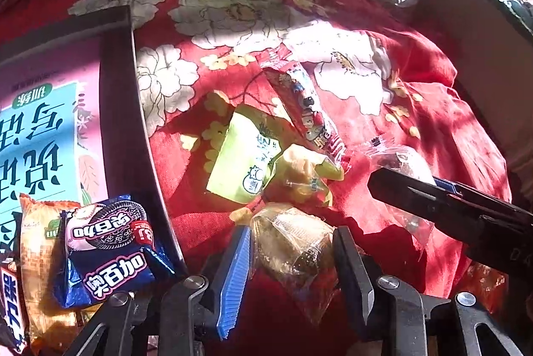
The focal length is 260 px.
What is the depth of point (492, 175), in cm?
29.3
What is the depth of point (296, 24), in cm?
28.6
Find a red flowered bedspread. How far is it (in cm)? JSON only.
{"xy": [211, 6], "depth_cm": 27.0}
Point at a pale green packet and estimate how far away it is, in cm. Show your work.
Pixel: (249, 152)
Edges: (221, 146), (274, 165)
Apparent size = sqrt((274 - 221)^2 + (165 - 146)^2) = 56 px
True size ≈ 3.9 cm
Depth = focal length * true size / apparent size = 260 * 3.9 / 56 = 18.1 cm
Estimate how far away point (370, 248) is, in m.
0.190
